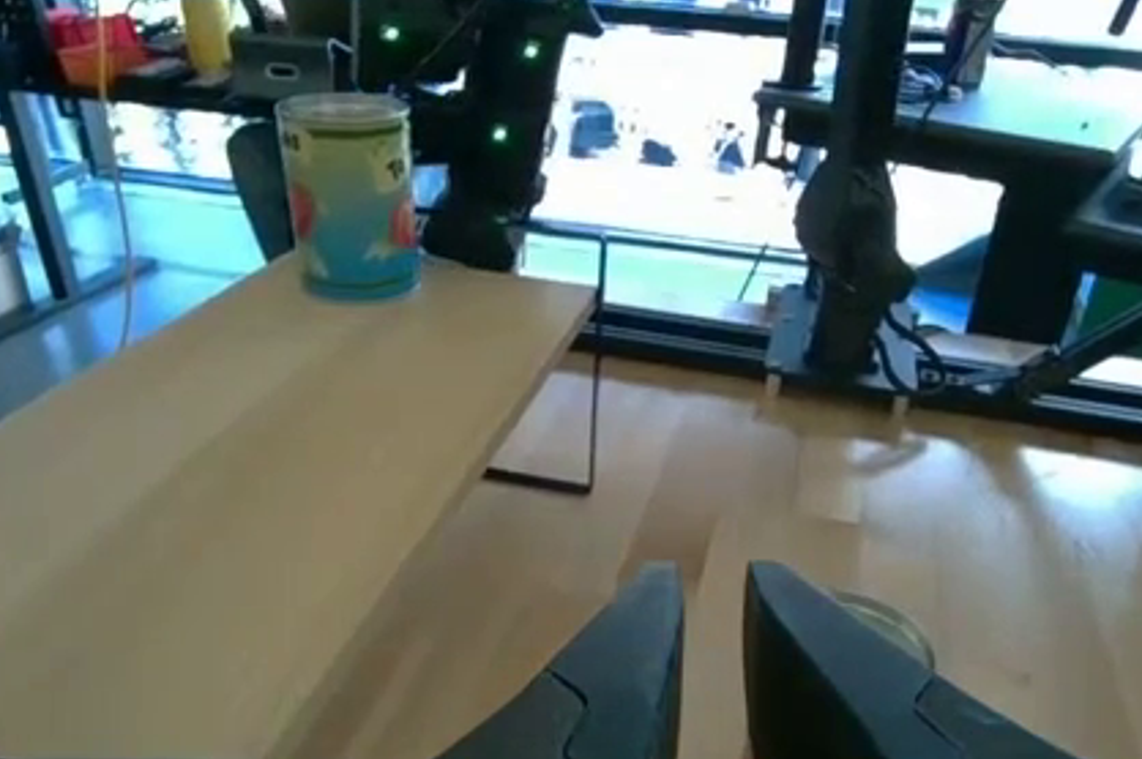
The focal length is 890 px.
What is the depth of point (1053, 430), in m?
0.726
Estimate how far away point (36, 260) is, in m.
2.883
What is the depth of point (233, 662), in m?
0.259
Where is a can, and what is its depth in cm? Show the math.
Position in the image: (340, 129)
Opposite edges: (340, 94), (358, 298)
Apparent size = √((358 − 340)² + (298 − 94)²) = 205 px
Physical size ≈ 10.5 cm
Depth = focal length × physical size ÷ apparent size = 890 × 10.5 ÷ 205 = 45.6 cm
